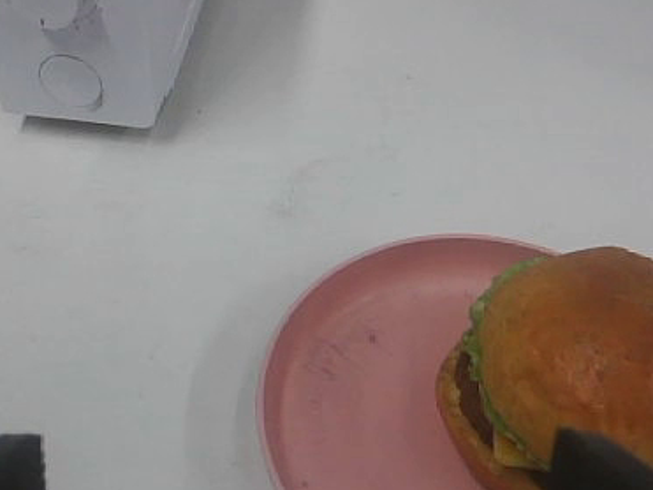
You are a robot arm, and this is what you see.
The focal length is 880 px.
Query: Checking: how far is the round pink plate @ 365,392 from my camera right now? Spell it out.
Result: Four hundred seventeen millimetres
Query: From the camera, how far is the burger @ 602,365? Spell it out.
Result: Three hundred twenty-nine millimetres
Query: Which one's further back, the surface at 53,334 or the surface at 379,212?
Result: The surface at 379,212
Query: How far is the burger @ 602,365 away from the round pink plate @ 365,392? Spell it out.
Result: One hundred twenty-four millimetres
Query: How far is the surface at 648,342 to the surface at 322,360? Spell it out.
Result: One hundred fifty-four millimetres
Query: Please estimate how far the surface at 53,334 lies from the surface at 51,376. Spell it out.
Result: Twenty-six millimetres
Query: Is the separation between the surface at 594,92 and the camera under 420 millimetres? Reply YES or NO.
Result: NO
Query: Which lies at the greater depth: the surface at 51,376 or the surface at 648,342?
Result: The surface at 51,376
